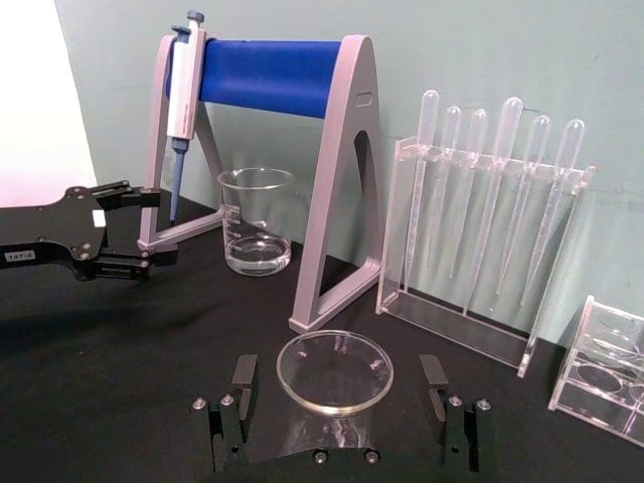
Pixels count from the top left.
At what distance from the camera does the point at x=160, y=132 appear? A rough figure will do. About 50 centimetres
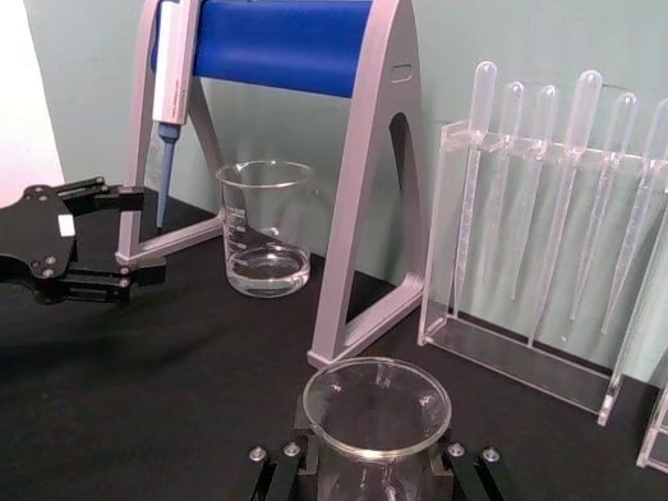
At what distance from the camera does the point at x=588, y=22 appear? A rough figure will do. About 34 centimetres
